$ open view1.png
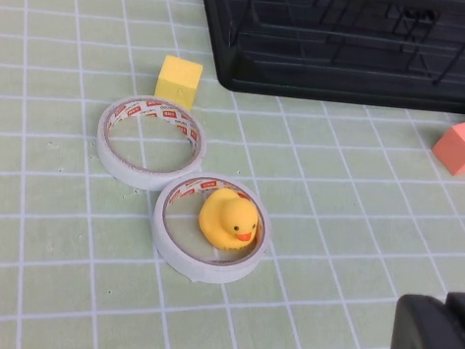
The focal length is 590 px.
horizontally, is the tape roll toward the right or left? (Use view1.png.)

left

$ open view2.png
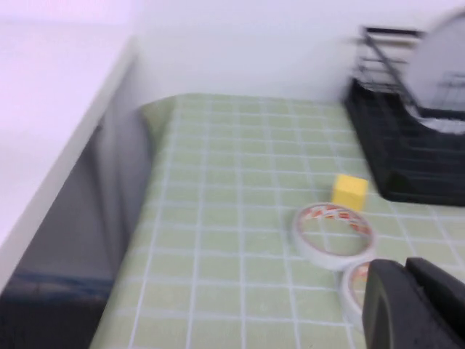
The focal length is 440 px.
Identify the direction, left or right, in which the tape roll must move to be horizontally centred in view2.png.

left

